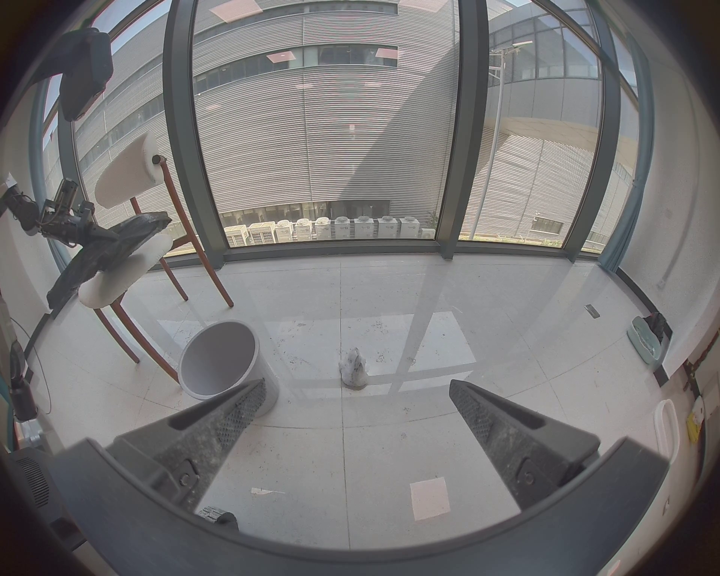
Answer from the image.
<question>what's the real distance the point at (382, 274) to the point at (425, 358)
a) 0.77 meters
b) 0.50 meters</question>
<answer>b</answer>
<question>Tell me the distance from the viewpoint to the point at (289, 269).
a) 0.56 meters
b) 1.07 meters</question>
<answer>b</answer>
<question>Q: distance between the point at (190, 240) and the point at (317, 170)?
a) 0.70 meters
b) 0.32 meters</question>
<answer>a</answer>
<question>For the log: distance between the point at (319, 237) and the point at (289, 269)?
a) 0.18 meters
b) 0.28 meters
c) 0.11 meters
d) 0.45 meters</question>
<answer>b</answer>
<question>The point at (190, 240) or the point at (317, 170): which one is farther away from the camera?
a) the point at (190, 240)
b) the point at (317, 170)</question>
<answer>b</answer>
